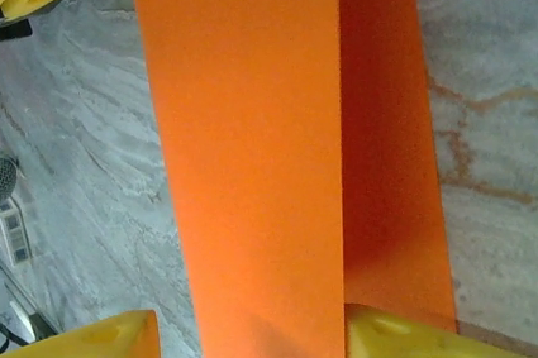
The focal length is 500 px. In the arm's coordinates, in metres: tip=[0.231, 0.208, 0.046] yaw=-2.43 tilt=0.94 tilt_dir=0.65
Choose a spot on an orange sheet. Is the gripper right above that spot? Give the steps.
Orange sheet: pixel (308, 211)
Going straight down, the gripper lands at: (339, 278)
Offset right in the image ≈ -0.012 m
Offset up in the image ≈ 0.010 m
Image right, in the arm's axes = (cos(yaw), sin(yaw)) = (cos(-2.43), sin(-2.43)) = (-0.757, -0.653)
Image up, in the arm's axes = (-sin(yaw), cos(yaw)) = (0.653, -0.757)
Move = offset right × image right + offset up × image up = -0.012 × (-0.757, -0.653) + 0.010 × (0.653, -0.757) = (0.016, 0.000) m
Target = tip + move = (0.231, 0.208) + (0.016, 0.000) = (0.247, 0.208) m
Distance to move = √(0.016² + 0.000²) = 0.016 m
Lined up (within 0.02 m)? 0.016 < 0.02, so yes
